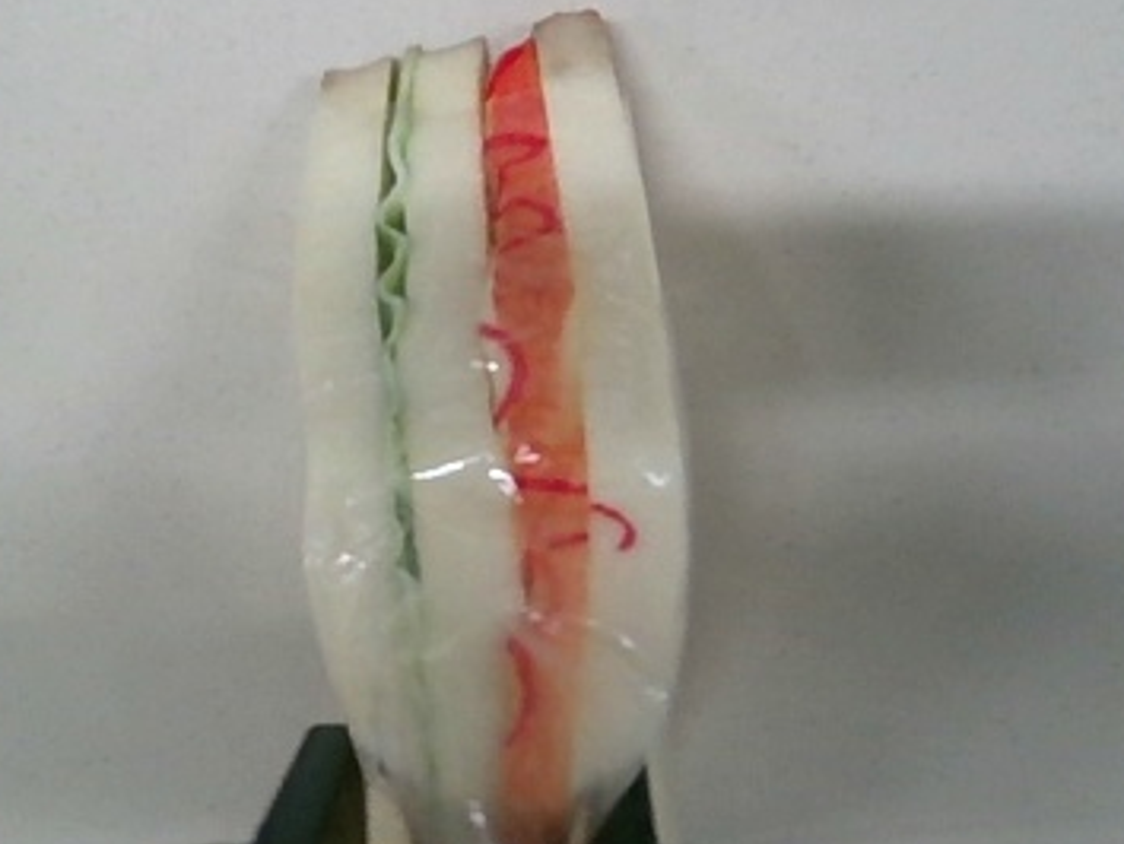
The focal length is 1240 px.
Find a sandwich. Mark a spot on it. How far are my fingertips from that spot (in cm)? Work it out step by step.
Where the fingertips would meet: at (479, 791), depth: about 16.3 cm
Sandwich: at (493, 540), depth: about 14.0 cm
Ahead = object depth - fingertip depth = 14.0 - 16.3 = -2.3 cm
Right of the fingertips: about 0.3 cm
Down from the fingertips: about -3.6 cm
Distance = sqrt(ahead^2 + right^2 + down^2) = sqrt((-2.3)^2 + 0.3^2 + (-3.6)^2) = 4.3 cm
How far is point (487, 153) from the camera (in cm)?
16.1
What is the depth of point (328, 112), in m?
0.178
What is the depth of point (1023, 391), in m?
0.210
